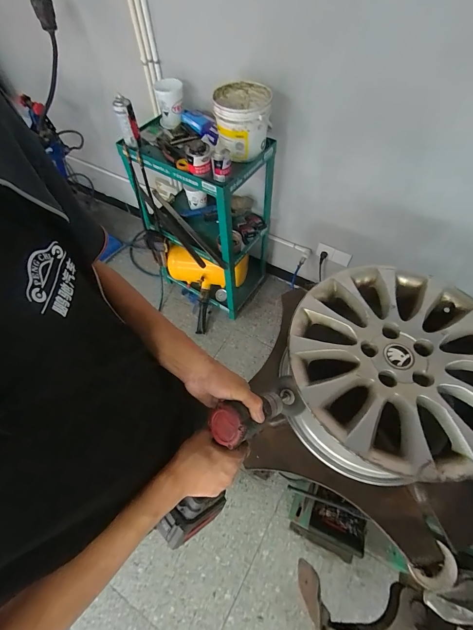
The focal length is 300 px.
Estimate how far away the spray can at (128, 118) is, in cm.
114.8
